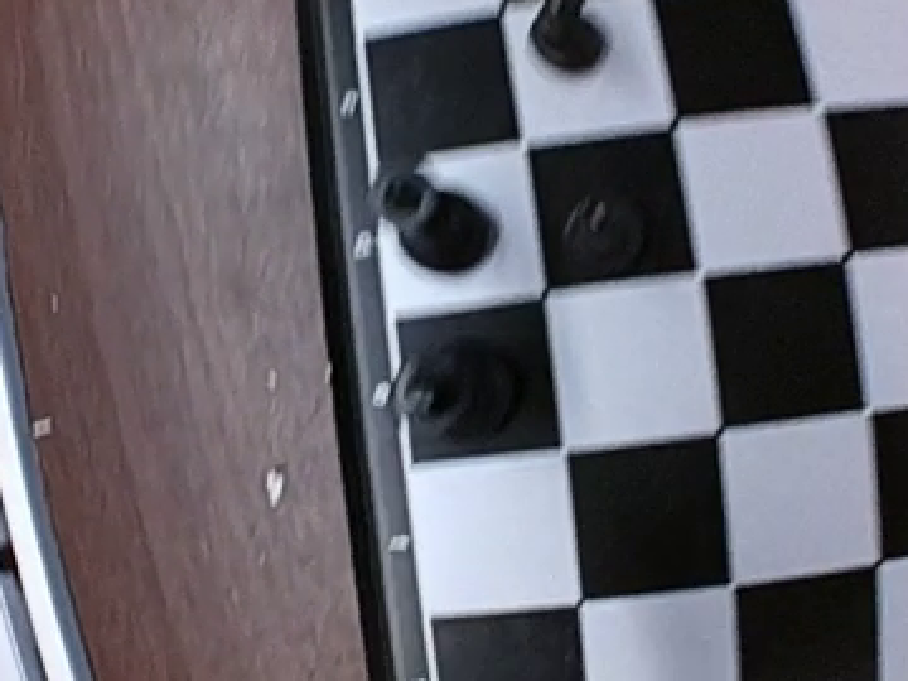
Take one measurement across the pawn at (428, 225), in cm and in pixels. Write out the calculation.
Real span: about 1.5 cm
Edge pixels: (413, 258), (446, 190)
Apparent span = sqrt((446 - 413)^2 + (258 - 190)^2) = 76 px
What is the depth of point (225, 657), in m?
0.201
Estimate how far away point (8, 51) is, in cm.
21.9
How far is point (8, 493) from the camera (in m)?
0.214
